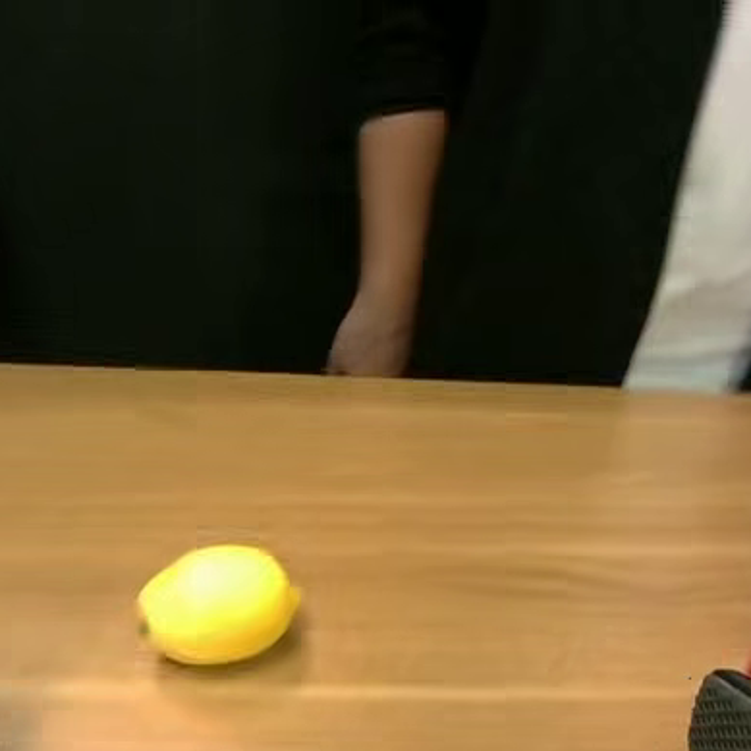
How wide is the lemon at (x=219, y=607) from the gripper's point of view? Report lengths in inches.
2.4 inches
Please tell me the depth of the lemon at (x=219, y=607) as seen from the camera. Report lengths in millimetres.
308 millimetres
